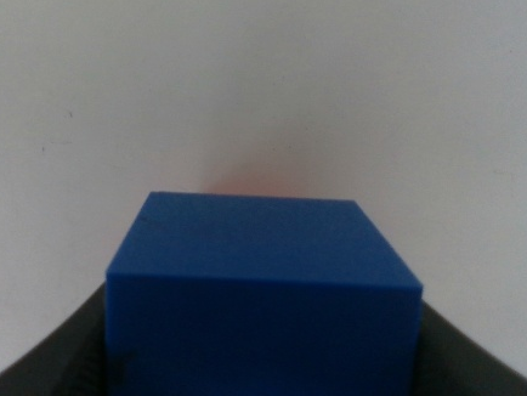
Please say distance from gripper finger tip until the blue cube at (262, 293).
Answer: 2.2 cm.
